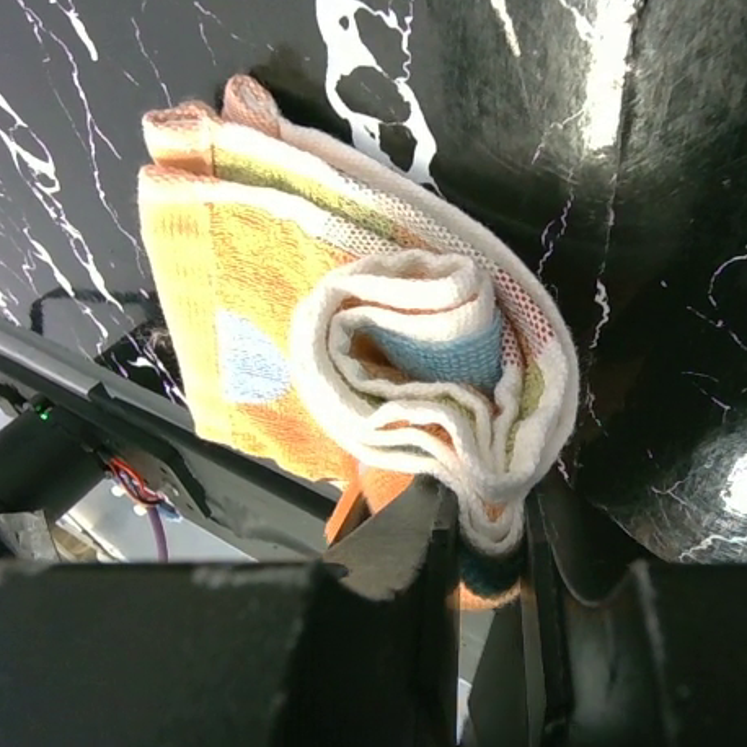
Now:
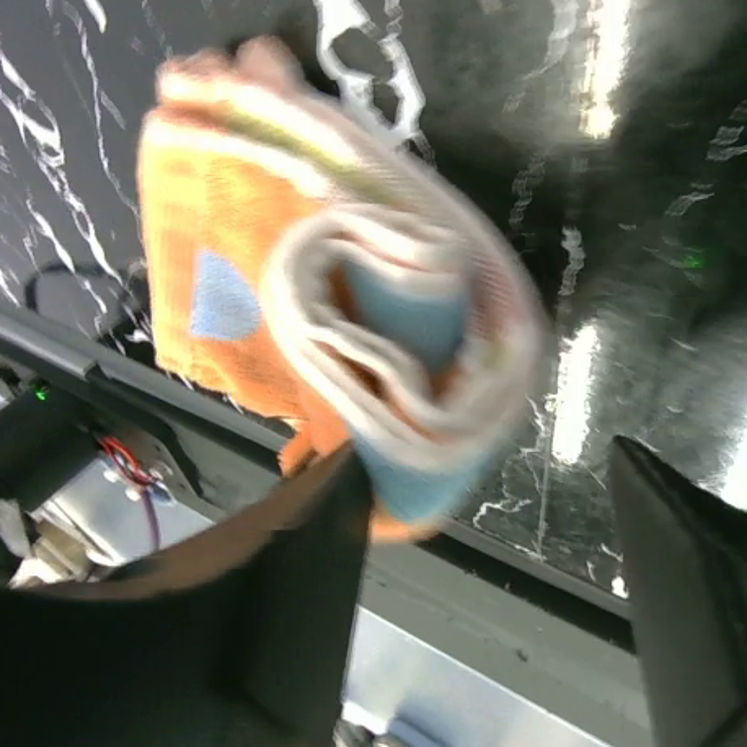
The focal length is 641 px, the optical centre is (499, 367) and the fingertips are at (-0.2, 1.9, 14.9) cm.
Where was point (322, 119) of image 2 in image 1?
[319, 158]
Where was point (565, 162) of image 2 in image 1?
[597, 215]
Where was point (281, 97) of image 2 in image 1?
[272, 137]
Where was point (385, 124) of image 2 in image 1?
[399, 167]
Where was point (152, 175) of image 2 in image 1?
[156, 235]
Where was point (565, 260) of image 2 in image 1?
[598, 315]
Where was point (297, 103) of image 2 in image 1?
[291, 143]
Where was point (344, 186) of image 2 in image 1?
[352, 223]
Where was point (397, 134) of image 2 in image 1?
[413, 177]
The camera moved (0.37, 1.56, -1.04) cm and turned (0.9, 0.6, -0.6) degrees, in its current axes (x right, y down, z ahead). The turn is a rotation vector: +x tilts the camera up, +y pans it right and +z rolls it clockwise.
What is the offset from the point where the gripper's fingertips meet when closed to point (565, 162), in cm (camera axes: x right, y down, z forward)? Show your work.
Same point in image 1: (597, 215)
Lens distortion: small
Corrected for the turn = (597, 215) rotated by (-0.9, -0.6, 0.6) degrees = (591, 227)
Parallax in y = 227 - 162 = 65 px
Pixels from centre = 227 - 367 = -140 px
Depth = (focal length * move down - pixels from centre * move ahead) / parallax = (641 * 1.56 - (-140) * (-1.04)) / 65 = (999.96 - 145.6) / 65 = 854.36 / 65 = 13.1 cm
Right of the camera = (x - centre x) * depth / focal length = (565 - 499) * 13.1 / 641 = 1.3 cm
Down from the camera = (y - centre y) * depth / focal length = (162 - 367) * 13.1 / 641 = -4.2 cm
From the fingertips = (right, down, depth) - fingertips = (1.3, -4.2, 13.1) - (-0.2, 1.9, 14.9) = (1.5, -6.1, -1.8) cm
Would closing now pinch that exact spot? no
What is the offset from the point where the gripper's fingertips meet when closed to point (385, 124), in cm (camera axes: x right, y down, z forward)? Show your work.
Same point in image 1: (399, 167)
Lens distortion: small
Corrected for the turn = (399, 167) rotated by (-0.9, -0.6, 0.6) degrees = (395, 177)
Parallax in y = 177 - 124 = 53 px
Pixels from centre = 177 - 367 = -190 px
Depth = (focal length * move down - pixels from centre * move ahead) / parallax = (641 * 1.56 - (-190) * (-1.04)) / 53 = (999.96 - 197.6) / 53 = 802.36 / 53 = 15.1 cm
Right of the camera = (x - centre x) * depth / focal length = (385 - 499) * 15.1 / 641 = -2.7 cm
Down from the camera = (y - centre y) * depth / focal length = (124 - 367) * 15.1 / 641 = -5.7 cm
From the fingertips = (right, down, depth) - fingertips = (-2.7, -5.7, 15.1) - (-0.2, 1.9, 14.9) = (-2.5, -7.6, 0.2) cm
Would closing now pinch that exact spot? no
